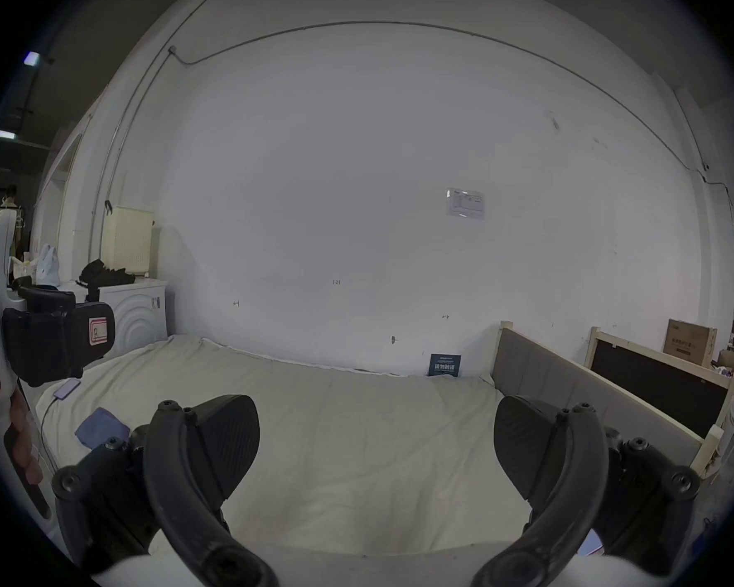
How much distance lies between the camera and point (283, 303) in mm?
1316

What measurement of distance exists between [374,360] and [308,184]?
3.533ft

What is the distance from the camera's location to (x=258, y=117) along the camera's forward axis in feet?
3.97

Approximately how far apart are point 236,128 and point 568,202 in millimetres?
2362

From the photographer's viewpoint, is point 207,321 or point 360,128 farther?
point 207,321

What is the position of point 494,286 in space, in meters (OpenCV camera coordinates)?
(0.725, -0.036, 1.216)

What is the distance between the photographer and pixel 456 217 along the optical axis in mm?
1200

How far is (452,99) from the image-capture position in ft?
3.66

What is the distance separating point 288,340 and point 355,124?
1.35 metres

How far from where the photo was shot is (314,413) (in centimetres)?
78.6

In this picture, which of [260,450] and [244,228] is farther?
[244,228]

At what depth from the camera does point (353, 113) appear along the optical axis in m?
1.17

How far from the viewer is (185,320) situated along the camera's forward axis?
55.34 inches

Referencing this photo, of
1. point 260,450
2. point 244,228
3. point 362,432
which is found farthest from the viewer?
point 244,228

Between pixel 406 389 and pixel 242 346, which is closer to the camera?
pixel 406 389

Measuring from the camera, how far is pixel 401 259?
48.98 inches

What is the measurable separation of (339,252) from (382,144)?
2.246ft

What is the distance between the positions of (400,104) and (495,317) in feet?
4.70

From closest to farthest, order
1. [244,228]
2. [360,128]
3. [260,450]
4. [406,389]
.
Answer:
[260,450]
[406,389]
[360,128]
[244,228]

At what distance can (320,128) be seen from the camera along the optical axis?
1.20 m

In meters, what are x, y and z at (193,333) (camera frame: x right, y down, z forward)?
(-1.263, 0.292, 1.406)

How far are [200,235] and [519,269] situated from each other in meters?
2.07

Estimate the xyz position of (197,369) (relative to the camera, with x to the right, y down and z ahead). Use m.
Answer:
(-0.807, 0.363, 0.900)
